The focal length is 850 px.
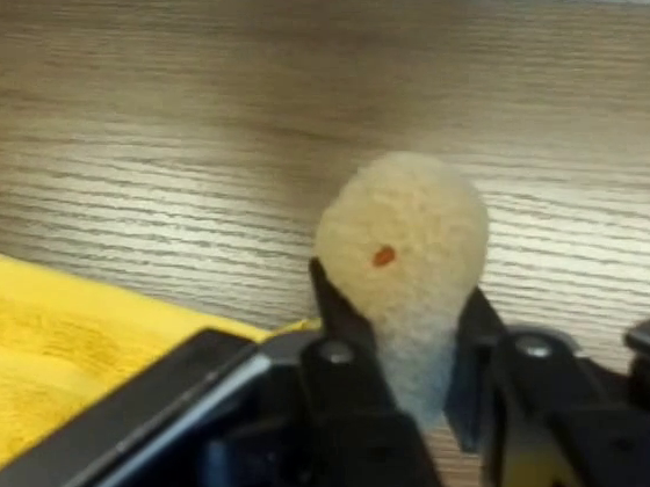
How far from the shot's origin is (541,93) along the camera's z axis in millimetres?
335

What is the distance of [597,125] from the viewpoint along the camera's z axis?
0.33 meters

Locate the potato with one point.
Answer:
(410, 216)

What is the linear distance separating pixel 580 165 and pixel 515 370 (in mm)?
215

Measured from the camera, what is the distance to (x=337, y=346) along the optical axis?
0.437 ft

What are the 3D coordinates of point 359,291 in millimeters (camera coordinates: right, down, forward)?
(6, 8, 148)

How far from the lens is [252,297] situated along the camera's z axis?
1.035ft

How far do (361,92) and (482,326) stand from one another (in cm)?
20.8

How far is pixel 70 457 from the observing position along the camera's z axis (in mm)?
103

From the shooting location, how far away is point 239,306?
12.39 inches

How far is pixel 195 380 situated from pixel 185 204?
0.21 metres

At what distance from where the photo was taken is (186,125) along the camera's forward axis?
0.34 m

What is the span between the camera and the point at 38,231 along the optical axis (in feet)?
1.07

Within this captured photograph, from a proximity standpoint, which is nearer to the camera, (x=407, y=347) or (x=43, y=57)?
(x=407, y=347)

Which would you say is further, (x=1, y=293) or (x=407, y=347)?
(x=1, y=293)

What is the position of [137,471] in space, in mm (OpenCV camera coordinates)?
(-23, 28, 104)

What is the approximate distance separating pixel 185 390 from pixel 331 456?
0.03 m
